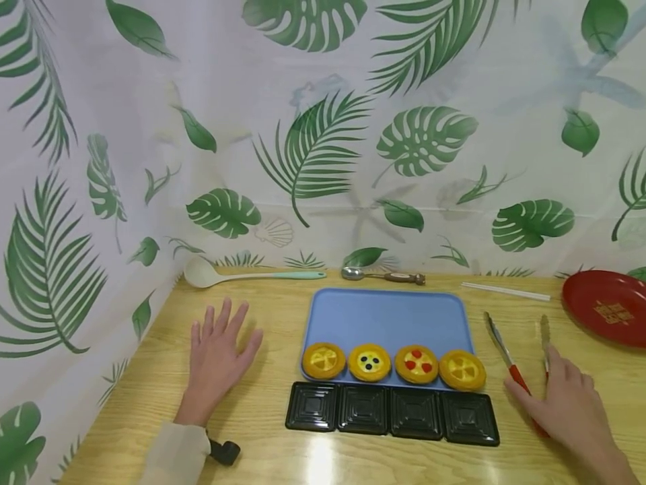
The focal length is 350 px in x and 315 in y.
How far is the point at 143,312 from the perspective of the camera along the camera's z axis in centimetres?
68.5

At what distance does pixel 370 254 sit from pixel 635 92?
503 mm

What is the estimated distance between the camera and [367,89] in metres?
0.483

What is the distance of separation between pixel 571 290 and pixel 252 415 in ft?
2.177

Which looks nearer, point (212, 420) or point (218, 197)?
point (212, 420)

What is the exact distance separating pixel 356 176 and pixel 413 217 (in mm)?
147

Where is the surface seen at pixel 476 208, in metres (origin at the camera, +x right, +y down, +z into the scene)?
(0.281, -0.070, 0.625)

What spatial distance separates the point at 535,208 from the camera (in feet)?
1.998

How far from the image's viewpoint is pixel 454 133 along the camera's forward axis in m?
0.524

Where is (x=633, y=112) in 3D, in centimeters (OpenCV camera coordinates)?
(43.2, -20.0, 46.8)

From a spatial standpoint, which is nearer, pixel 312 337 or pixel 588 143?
pixel 588 143

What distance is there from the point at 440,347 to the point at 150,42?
2.229 feet

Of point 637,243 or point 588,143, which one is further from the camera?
point 637,243

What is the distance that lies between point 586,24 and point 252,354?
0.680 m

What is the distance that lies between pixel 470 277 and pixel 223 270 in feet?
1.856

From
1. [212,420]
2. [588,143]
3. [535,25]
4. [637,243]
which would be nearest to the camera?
[535,25]

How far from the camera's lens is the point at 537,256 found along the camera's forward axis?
0.699m

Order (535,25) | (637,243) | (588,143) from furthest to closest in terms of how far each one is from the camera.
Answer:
(637,243)
(588,143)
(535,25)

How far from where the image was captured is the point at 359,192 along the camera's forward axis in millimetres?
622

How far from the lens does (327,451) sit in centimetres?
51.7

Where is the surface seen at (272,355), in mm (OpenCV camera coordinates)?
(-92, 232, 652)

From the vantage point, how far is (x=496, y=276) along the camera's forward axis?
75.0 cm

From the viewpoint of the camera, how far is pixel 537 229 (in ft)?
2.107
